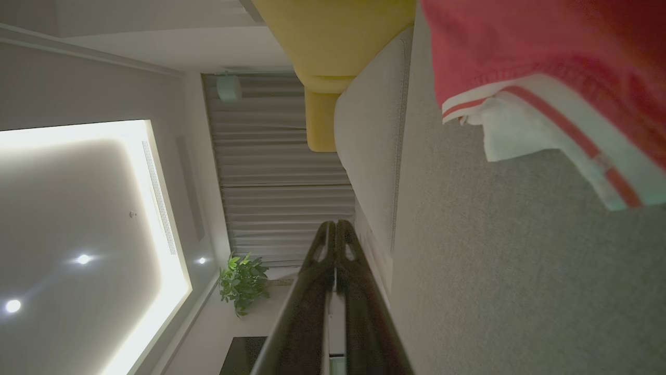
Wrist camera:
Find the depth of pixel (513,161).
6.3 inches
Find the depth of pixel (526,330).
6.0 inches
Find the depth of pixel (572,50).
3.5 inches
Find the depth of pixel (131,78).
96.0 inches
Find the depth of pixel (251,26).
60.3 inches
